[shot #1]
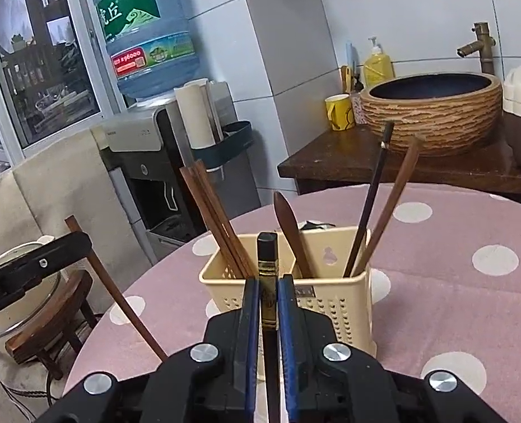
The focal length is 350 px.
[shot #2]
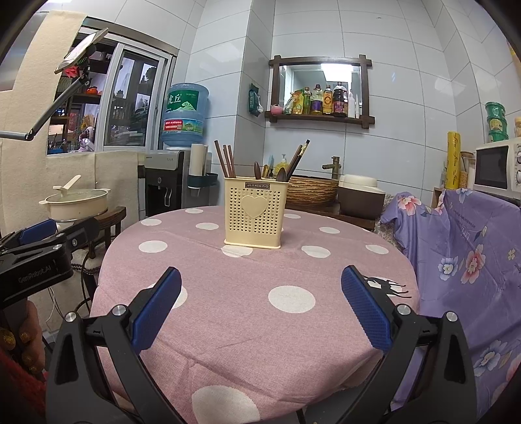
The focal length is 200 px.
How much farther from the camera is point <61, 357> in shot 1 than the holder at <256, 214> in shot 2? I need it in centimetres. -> 15.3 cm
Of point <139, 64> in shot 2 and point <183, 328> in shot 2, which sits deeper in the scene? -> point <139, 64> in shot 2
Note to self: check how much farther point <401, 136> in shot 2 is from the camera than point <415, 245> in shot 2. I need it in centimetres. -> 37.3 cm
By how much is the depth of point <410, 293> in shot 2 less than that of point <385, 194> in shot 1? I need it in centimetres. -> 37.1 cm
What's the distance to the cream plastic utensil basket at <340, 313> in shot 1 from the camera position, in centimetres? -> 26.2 cm
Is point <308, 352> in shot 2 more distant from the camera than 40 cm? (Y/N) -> N
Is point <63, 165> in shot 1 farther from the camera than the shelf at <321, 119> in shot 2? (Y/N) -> N
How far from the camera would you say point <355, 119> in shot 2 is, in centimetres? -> 107.6 cm
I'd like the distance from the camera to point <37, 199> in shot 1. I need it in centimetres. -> 89.5 cm
